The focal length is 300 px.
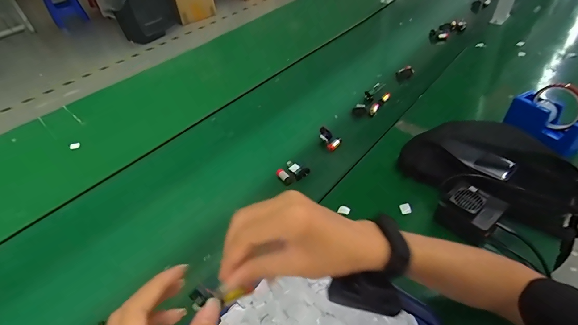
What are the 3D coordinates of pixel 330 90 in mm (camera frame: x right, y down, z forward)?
(125, -219, 911)

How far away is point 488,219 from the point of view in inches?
16.54

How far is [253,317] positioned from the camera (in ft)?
1.329

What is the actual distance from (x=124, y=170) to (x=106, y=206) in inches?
3.50

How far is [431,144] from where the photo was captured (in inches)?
21.97

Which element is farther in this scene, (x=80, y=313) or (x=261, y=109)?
(x=261, y=109)

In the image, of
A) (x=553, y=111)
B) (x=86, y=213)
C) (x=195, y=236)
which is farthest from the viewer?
(x=195, y=236)

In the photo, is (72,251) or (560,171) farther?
(72,251)

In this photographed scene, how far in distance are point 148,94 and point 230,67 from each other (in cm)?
29.8

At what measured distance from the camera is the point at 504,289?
12.56 inches

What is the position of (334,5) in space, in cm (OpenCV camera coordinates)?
(23.2, -79.8, 153.7)

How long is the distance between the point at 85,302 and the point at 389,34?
150.2cm

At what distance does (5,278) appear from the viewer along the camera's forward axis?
1.711ft

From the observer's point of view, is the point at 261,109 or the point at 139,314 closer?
the point at 139,314

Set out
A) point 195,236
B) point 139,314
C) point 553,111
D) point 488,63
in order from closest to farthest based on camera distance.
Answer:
point 139,314 < point 553,111 < point 195,236 < point 488,63

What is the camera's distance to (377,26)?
1.440 metres

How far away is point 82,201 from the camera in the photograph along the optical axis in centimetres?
65.2

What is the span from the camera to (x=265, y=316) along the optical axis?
405 mm

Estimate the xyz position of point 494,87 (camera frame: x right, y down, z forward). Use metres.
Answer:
(0.738, -0.271, 1.065)

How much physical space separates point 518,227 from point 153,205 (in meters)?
0.742

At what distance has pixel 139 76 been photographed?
3.451ft

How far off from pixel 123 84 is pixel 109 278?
67.4cm

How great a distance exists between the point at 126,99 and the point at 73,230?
0.540m
